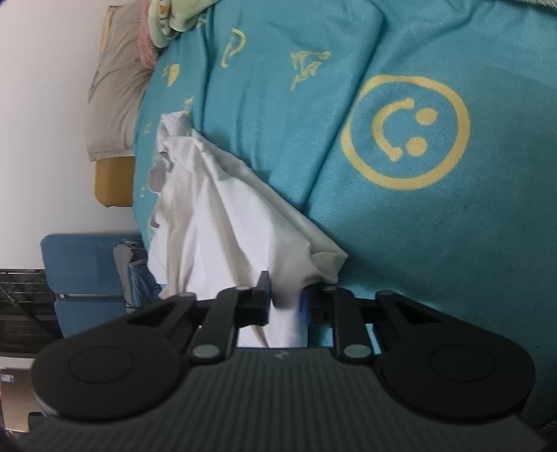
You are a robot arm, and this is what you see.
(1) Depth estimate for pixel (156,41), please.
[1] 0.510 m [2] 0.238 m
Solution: 1
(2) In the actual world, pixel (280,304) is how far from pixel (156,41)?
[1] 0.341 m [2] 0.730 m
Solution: 2
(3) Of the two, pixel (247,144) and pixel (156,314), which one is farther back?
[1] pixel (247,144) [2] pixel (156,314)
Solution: 1
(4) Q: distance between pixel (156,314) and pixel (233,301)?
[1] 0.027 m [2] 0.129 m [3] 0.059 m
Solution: 1
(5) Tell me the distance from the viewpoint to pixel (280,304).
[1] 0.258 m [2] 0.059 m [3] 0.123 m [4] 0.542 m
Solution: 3
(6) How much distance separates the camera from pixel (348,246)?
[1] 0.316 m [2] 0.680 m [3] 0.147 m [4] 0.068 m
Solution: 3
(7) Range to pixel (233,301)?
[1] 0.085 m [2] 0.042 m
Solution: 1
